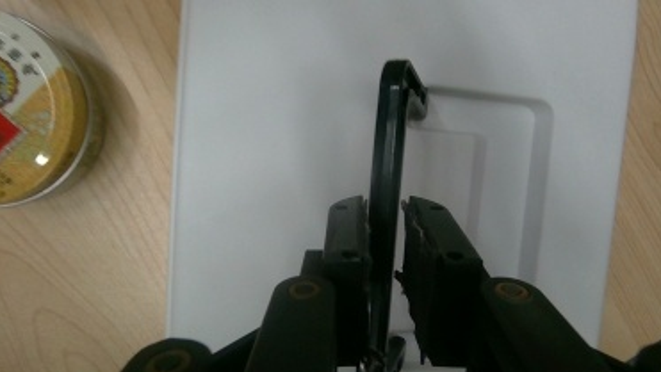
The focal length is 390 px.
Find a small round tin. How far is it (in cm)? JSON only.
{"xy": [20, 107], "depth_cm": 13.3}
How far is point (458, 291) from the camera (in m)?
0.08
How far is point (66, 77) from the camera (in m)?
0.13
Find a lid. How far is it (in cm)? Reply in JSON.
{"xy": [273, 134], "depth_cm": 14.0}
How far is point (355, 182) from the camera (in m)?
0.14
